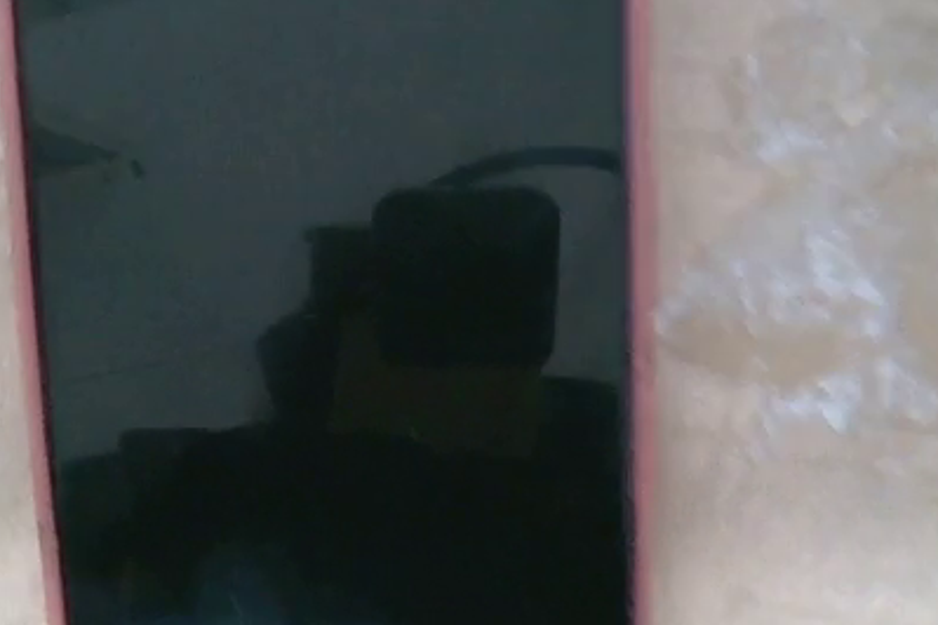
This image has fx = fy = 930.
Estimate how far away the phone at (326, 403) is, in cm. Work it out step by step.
Actual size ≈ 7.4 cm
Edges: (34, 409), (645, 397)
Size in the image = √((645 − 34)² + (409 − 397)²) = 611 px
Distance from the camera = focal length × actual size / size in the image = 930 × 7.4 / 611 = 11.3 cm
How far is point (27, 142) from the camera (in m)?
0.108
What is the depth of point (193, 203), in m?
0.108
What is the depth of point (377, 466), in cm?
11.1
